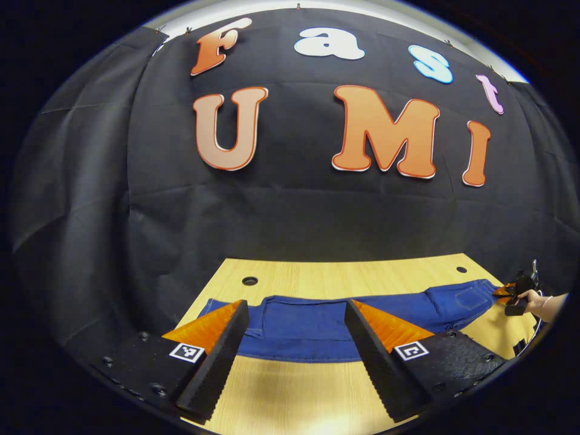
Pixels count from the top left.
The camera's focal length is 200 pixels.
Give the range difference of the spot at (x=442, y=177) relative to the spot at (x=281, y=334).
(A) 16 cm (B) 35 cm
(A)
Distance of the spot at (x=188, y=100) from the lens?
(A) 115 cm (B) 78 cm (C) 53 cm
(C)
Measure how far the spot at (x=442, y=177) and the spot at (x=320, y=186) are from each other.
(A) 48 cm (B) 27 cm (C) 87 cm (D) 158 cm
(A)
